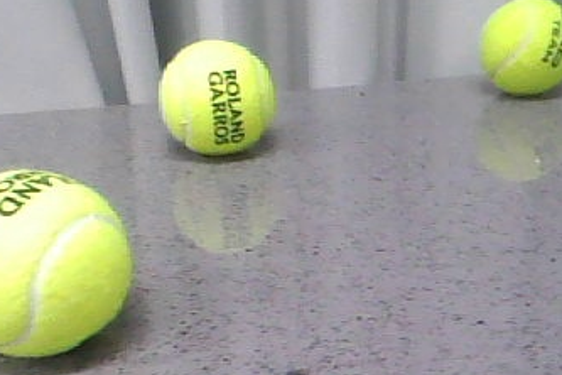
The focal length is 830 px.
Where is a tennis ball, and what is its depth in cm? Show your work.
Pixel: (31, 252)
Edge pixels: (32, 169), (32, 355)
Size in pixels = 355 - 169 = 186 px
Real size ≈ 6.6 cm
Distance from the camera = focal length · real size / size in pixels = 830 · 6.6 / 186 = 29.5 cm
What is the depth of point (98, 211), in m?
0.298
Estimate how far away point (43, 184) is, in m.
0.292
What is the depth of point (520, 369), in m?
0.287
